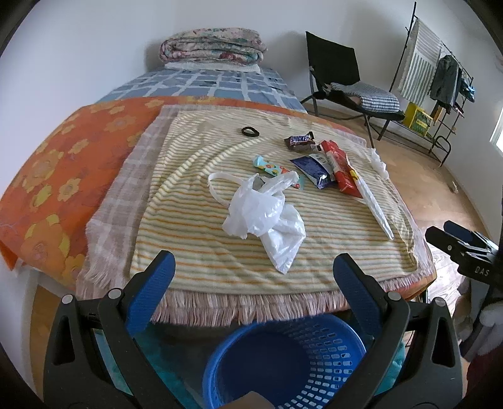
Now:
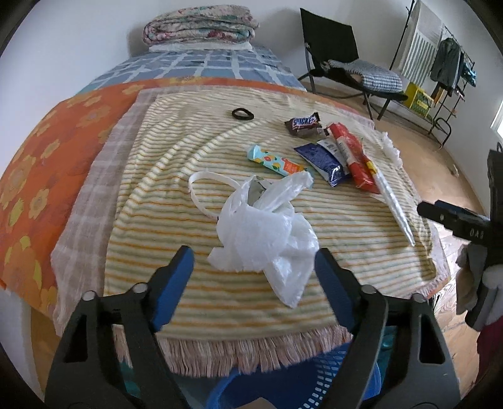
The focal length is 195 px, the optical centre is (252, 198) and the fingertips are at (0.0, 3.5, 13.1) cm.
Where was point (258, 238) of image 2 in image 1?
[258, 209]
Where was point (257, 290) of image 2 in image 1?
[256, 258]
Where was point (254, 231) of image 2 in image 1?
[255, 204]
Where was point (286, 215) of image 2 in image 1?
[278, 198]
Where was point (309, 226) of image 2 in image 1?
[297, 213]
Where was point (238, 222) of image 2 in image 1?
[245, 199]
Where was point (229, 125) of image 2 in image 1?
[239, 140]
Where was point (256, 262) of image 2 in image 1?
[256, 228]
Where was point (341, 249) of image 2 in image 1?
[324, 235]
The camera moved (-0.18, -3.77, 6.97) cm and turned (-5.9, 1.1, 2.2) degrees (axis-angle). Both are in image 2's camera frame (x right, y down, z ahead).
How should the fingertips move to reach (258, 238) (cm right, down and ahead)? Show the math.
In image 1: (258, 209)
Lens distortion: small
Without the rotation = (258, 209) rotated by (5.9, -1.1, -2.2) degrees = (254, 189)
Disparity in y = 189 − 238 = -49 px
Pixels from centre = 189 − 198 = -9 px
Depth = (focal length × move down − pixels from centre × move ahead) ÷ disparity = (195 × (-3.77) − (-9) × 6.97) ÷ (-49) = (-735.15 − (-62.73)) ÷ (-49) = -672.42 ÷ (-49) = 13.7 cm
Right of the camera = (x − centre x) × depth ÷ focal length = (258 − 252) × 13.7 ÷ 195 = 0.4 cm
Down from the camera = (y − centre y) × depth ÷ focal length = (238 − 198) × 13.7 ÷ 195 = 2.8 cm
Offset = (right, down, depth) − fingertips = (0.4, 2.8, 13.7) − (0.0, 3.5, 13.1) = (0.4, -0.7, 0.6) cm
Between the fingers? maybe
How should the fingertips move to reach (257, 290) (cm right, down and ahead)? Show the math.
In image 1: (256, 258)
Lens distortion: too large to triangulate
Depth ≈ 16.6 cm
Right of the camera ≈ 0.4 cm
Down from the camera ≈ 8.6 cm
Offset = (right, down, depth) − fingertips = (0.4, 8.6, 16.6) − (0.0, 3.5, 13.1) = (0.4, 5.1, 3.5) cm
Between the fingers? no
